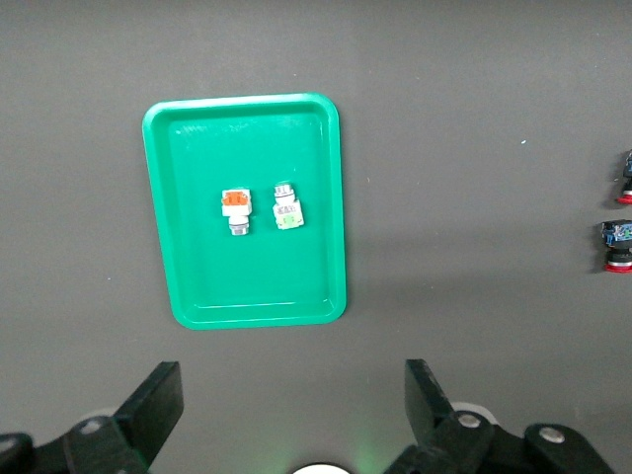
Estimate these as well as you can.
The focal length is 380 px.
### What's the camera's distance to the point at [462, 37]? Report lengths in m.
0.509 m.

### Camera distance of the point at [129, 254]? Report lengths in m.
0.583 m.

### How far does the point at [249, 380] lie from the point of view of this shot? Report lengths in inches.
25.2 in.

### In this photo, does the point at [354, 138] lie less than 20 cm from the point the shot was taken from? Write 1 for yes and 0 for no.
0

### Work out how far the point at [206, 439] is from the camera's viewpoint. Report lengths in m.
0.672 m.

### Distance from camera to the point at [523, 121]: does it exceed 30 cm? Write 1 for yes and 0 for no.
1

